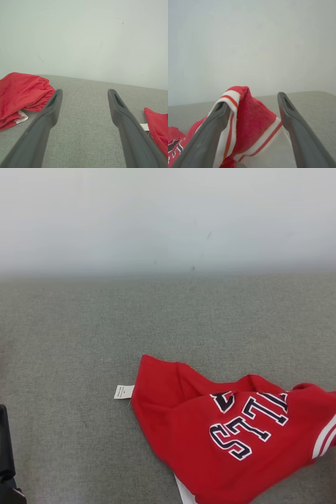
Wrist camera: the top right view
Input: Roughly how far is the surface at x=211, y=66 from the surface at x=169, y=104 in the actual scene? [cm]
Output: About 36.4 cm.
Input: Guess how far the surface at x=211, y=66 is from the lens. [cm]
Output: About 62.7 cm.
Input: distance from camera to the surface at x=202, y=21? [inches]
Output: About 22.4 in.
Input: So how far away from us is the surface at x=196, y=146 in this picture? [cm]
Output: About 5.9 cm.
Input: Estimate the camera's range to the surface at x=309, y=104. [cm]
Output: About 39.9 cm.
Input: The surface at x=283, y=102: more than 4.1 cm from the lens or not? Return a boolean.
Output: True
